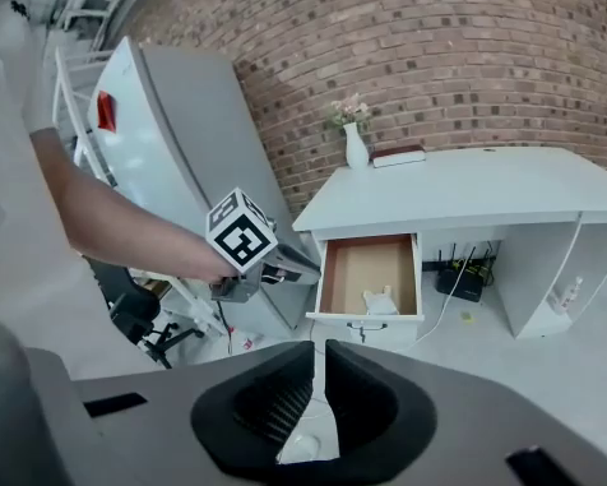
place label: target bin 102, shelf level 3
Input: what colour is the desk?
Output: white
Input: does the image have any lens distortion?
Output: yes, wide-angle fisheye curving
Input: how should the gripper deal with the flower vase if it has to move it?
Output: grip gently, keep it upright
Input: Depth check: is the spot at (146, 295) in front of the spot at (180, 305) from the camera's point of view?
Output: Yes.
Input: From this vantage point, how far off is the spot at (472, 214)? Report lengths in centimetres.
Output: Approximately 35.8 centimetres.
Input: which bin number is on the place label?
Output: 102
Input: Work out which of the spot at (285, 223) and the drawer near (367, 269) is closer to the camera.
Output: The drawer near (367, 269).
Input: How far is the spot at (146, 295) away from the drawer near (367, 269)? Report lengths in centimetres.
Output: Approximately 148.0 centimetres.
